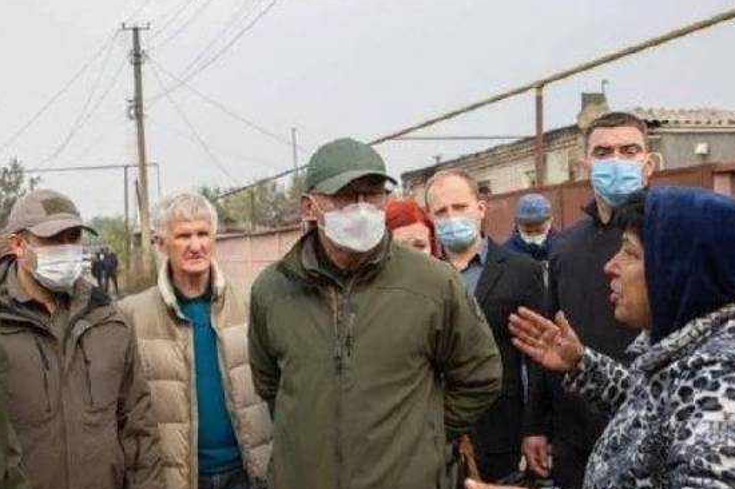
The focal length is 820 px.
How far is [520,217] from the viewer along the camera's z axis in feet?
22.7

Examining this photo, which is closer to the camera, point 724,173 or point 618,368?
point 618,368

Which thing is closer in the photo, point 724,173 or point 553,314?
point 553,314

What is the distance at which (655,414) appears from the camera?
176cm

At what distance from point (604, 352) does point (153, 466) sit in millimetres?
1823

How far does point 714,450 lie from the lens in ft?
5.07

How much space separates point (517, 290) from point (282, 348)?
1.32m

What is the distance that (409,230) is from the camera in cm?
364

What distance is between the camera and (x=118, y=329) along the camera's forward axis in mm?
2983

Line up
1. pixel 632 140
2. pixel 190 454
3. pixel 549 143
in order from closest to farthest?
pixel 190 454 < pixel 632 140 < pixel 549 143

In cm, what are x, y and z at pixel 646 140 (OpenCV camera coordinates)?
(122, -45, 370)

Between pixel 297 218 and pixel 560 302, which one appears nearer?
pixel 560 302

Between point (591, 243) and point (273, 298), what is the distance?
4.73 feet

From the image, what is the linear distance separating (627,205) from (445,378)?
987 millimetres

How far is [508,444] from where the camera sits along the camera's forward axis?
3595 mm

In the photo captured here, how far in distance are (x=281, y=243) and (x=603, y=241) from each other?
12602mm

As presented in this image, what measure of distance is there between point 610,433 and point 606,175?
73.2 inches

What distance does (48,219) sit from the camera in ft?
9.55

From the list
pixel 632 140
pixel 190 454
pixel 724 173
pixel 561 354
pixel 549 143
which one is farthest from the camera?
pixel 549 143

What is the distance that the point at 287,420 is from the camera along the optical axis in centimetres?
252

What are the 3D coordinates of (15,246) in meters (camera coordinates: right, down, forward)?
(-1.31, 0.01, 2.97)

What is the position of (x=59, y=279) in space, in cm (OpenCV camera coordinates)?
(-110, 13, 287)

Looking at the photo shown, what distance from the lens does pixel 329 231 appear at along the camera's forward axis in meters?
2.59
